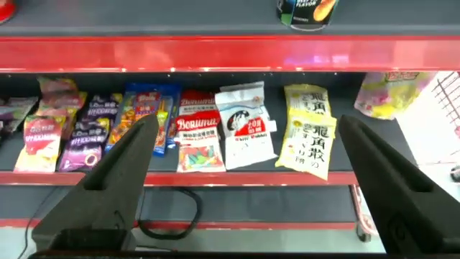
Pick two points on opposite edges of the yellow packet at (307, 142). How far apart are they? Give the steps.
Real span ≈ 12.6 cm
Edges: (284, 136), (330, 149)
Apparent span = √((330 - 284)² + (149 - 136)²) = 48 px
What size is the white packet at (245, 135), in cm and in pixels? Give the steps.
Real span ≈ 21.2 cm
Edges: (237, 91), (251, 163)
Apparent span = √((251 - 237)² + (163 - 91)²) = 73 px
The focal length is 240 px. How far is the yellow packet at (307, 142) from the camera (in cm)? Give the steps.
Depth = focal length · real span / apparent span = 240 · 12.6 / 48 = 63.0 cm
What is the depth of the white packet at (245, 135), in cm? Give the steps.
Depth = focal length · real span / apparent span = 240 · 21.2 / 73 = 69.7 cm
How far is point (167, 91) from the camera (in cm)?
72.9
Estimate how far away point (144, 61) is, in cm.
28.1
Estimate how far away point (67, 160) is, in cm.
63.8
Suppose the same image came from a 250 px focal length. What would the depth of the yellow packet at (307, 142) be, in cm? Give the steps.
Depth = focal length · real span / apparent span = 250 · 12.6 / 48 = 65.6 cm
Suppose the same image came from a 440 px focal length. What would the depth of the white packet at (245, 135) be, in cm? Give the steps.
Depth = focal length · real span / apparent span = 440 · 21.2 / 73 = 127.8 cm
